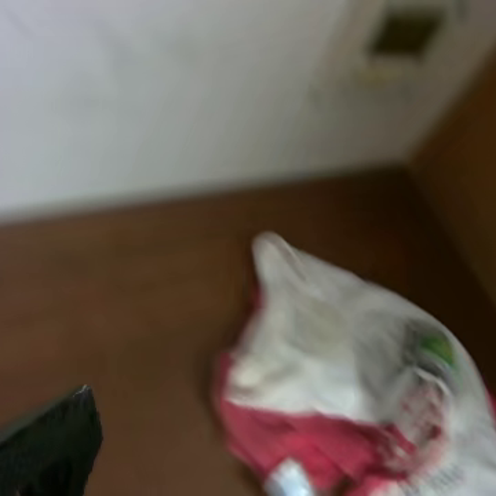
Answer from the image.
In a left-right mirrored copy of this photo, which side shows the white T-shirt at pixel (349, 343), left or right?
left
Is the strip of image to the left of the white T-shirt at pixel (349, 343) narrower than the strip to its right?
no
